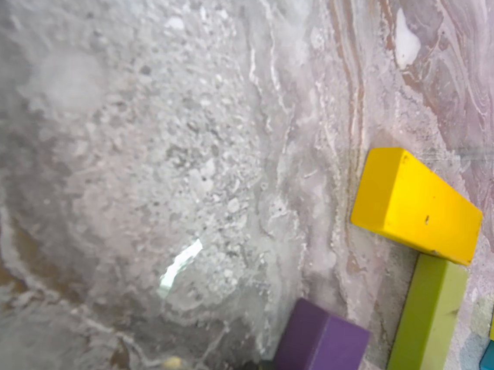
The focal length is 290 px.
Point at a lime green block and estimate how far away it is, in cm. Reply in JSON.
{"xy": [439, 279], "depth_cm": 14.2}
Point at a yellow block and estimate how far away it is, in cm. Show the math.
Pixel: (407, 207)
Edges: (405, 244), (434, 172)
Size in pixels = √((434 − 405)² + (244 − 172)²) = 78 px
Physical size ≈ 3.1 cm
Distance = focal length × physical size / size in pixels = 290 × 3.1 / 78 = 11.5 cm
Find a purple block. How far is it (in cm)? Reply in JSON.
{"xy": [321, 349], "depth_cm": 9.4}
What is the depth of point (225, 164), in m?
0.083
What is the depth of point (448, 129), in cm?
15.6
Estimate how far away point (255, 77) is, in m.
0.084
